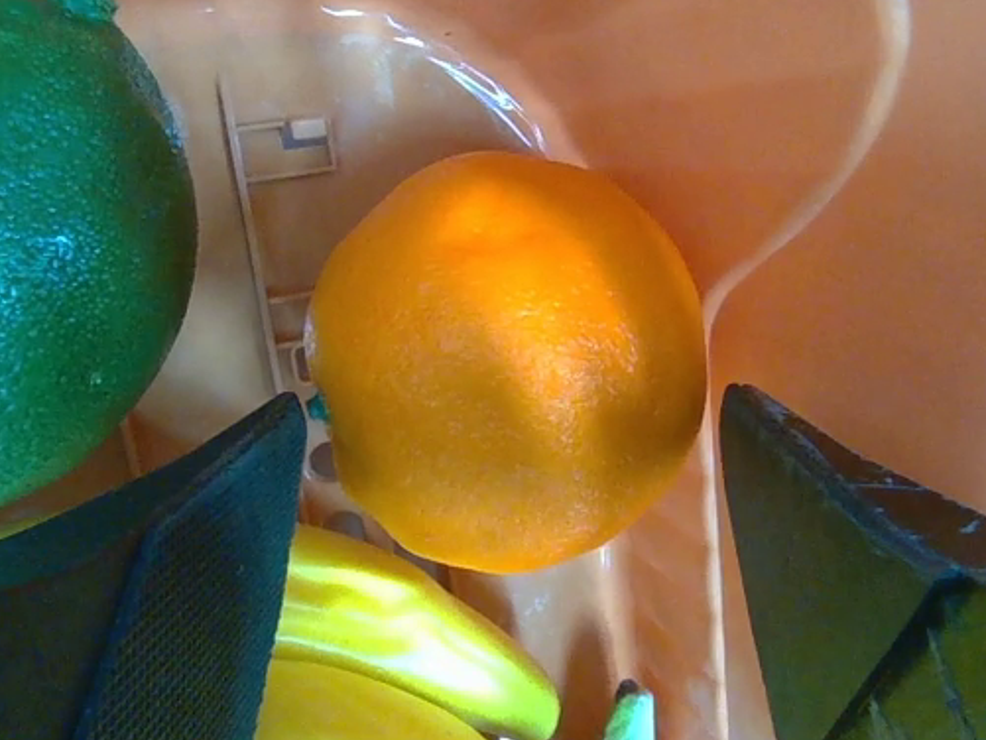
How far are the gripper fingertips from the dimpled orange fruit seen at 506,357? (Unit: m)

0.026 m.

